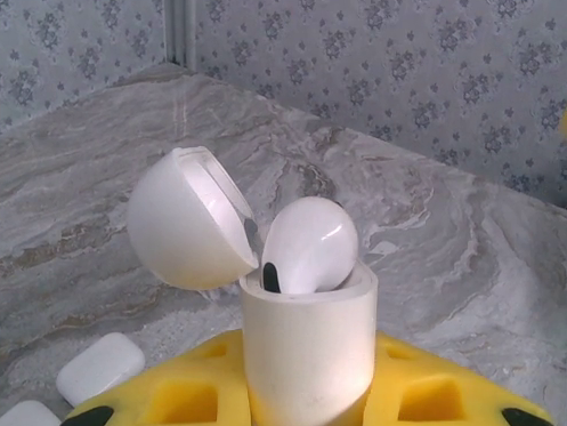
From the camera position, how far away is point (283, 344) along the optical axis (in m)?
0.062

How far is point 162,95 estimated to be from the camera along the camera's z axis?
71.7 cm

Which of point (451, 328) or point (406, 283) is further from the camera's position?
point (406, 283)

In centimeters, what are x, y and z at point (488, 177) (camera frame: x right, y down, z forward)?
(33.4, -5.7, 71.2)

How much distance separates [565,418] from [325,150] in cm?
42.2

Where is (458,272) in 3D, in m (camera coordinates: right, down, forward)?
(0.194, 0.066, 0.494)

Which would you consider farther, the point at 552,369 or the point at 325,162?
the point at 325,162

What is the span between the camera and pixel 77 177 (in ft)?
1.772

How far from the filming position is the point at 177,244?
0.201ft

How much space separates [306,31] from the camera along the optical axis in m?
0.730

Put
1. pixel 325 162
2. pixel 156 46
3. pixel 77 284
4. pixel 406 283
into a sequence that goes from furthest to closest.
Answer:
1. pixel 156 46
2. pixel 325 162
3. pixel 406 283
4. pixel 77 284

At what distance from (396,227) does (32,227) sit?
0.402 m

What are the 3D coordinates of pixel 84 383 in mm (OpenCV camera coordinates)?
(-145, 124, 335)

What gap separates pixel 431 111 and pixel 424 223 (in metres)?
0.239

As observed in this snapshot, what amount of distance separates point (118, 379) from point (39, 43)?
1.627ft

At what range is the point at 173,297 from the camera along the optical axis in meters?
0.425

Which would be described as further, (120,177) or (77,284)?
(120,177)

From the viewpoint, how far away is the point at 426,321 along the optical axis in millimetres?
437

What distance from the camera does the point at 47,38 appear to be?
24.38 inches

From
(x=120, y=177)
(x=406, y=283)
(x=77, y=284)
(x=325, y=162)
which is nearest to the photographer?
(x=77, y=284)

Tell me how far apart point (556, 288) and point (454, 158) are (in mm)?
291

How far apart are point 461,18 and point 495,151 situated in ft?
0.687

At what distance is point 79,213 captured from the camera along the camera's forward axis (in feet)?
1.624
